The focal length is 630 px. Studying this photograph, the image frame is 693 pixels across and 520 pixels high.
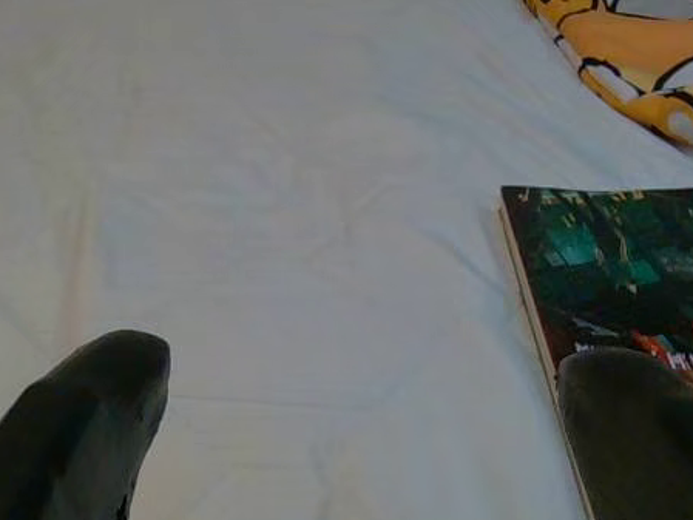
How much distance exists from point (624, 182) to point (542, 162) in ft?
0.163

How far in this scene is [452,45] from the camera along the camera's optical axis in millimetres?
534

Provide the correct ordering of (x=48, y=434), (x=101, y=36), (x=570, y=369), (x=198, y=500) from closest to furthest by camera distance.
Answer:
(x=48, y=434)
(x=570, y=369)
(x=198, y=500)
(x=101, y=36)

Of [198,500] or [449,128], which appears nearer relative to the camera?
[198,500]

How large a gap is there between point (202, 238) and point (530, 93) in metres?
0.268

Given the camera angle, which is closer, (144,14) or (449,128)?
(449,128)

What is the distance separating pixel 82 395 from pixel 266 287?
0.839 feet

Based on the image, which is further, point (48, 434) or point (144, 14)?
point (144, 14)

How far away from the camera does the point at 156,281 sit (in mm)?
332

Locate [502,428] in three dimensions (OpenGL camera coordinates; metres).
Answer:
(0.066, -0.073, -0.266)

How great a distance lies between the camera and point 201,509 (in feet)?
0.784

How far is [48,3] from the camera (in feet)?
2.103

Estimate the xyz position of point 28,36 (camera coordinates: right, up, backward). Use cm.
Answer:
(-30.0, 21.1, -57.8)

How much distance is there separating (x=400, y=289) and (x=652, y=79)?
27.0 cm

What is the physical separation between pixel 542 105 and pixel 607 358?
39.5 cm

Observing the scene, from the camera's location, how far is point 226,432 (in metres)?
0.264

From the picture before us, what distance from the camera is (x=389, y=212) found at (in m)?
0.372

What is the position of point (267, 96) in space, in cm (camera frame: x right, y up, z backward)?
(-6.1, 12.4, -48.1)

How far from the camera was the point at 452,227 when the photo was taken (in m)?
0.362

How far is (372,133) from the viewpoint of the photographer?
0.437m

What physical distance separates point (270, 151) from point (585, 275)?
21.6 centimetres

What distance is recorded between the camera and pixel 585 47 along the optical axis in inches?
19.66

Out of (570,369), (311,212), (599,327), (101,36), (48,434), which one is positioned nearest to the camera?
(48,434)
